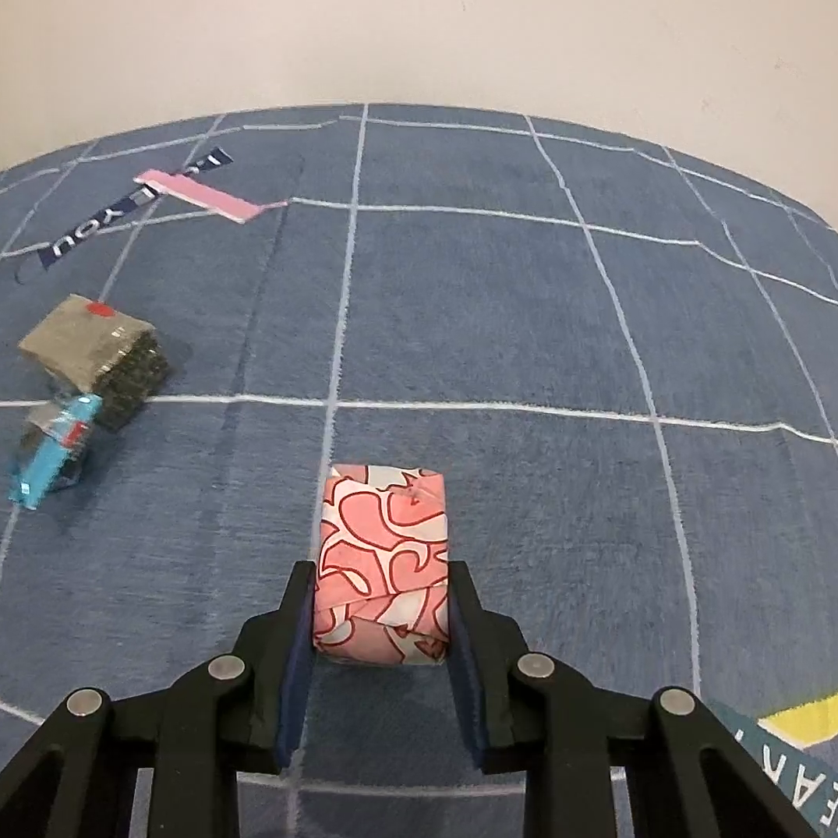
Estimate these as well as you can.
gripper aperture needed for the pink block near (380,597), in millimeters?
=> 29
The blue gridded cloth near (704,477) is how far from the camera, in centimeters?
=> 15.4
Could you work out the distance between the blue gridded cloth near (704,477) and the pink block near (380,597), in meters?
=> 0.136
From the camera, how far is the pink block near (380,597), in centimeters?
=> 10.3
